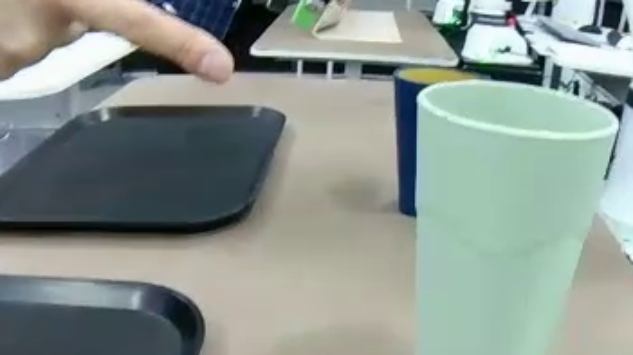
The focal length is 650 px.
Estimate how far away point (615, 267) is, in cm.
49.1
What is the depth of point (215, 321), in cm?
38.8
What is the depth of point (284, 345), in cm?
37.4
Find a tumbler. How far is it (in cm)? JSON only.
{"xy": [509, 254], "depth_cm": 26.5}
